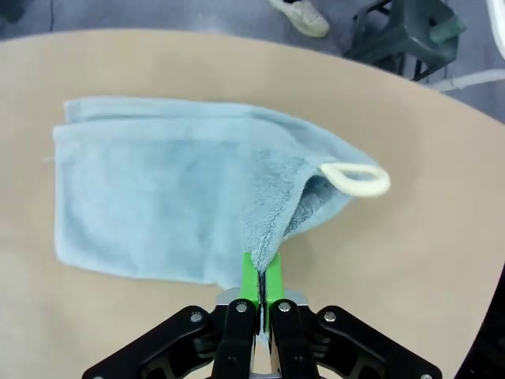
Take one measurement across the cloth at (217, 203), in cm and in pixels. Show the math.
Physical size ≈ 18.4 cm
Opposite edges: (212, 283), (225, 104)
Apparent size = √((225 - 212)² + (283 - 104)²) = 179 px
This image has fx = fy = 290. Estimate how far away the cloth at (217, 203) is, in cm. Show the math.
Depth = focal length × physical size / apparent size = 290 × 18.4 / 179 = 29.8 cm
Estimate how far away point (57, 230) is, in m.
0.270
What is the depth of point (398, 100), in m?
0.284
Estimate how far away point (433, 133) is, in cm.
29.4
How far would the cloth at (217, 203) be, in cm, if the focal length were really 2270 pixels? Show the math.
Depth = focal length × physical size / apparent size = 2270 × 18.4 / 179 = 233.3 cm
